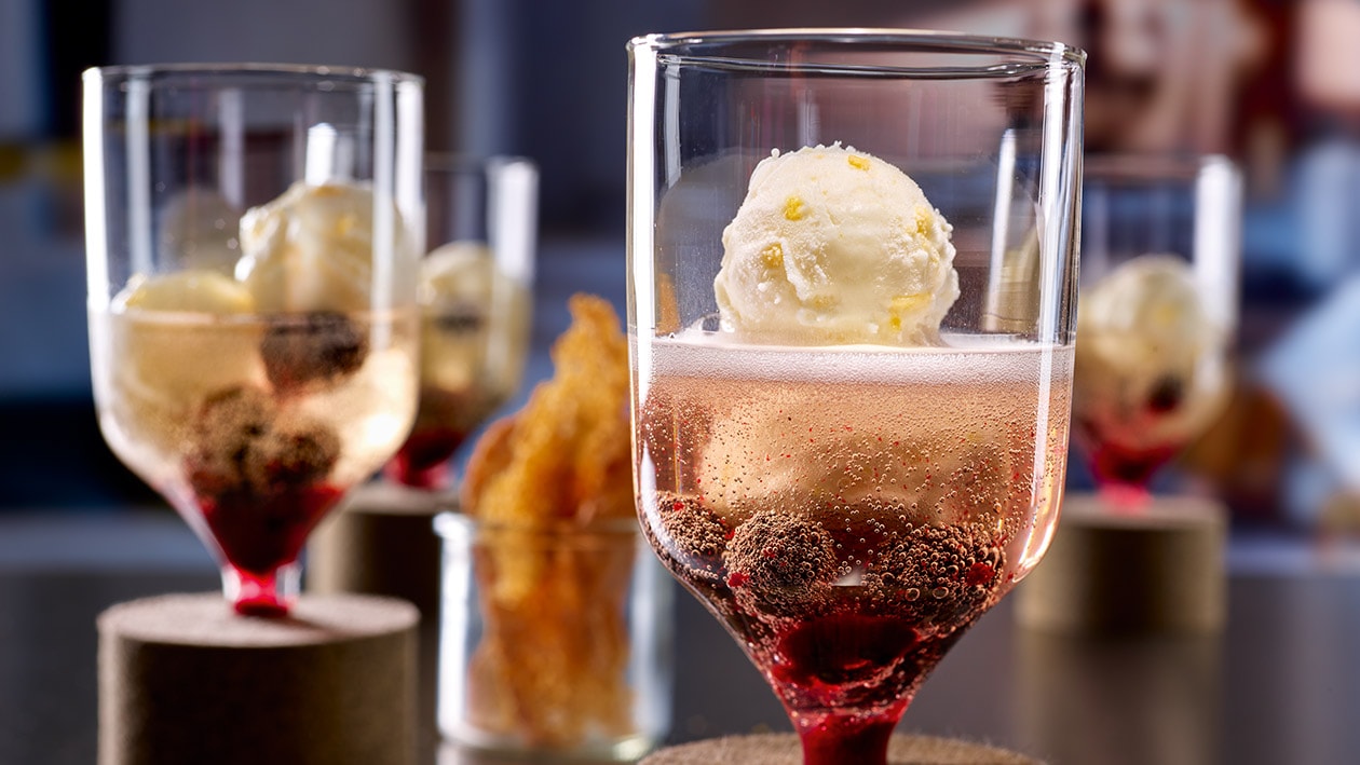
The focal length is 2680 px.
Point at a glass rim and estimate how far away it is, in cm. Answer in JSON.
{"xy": [865, 36], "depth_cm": 47.0}
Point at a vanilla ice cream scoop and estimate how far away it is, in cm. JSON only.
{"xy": [837, 255], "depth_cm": 46.7}
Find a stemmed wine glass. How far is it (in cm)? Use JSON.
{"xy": [252, 292], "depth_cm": 58.4}
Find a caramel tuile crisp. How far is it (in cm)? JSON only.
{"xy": [551, 569], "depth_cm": 64.8}
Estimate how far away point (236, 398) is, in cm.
58.2
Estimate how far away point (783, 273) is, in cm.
46.6
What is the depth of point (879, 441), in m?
0.465
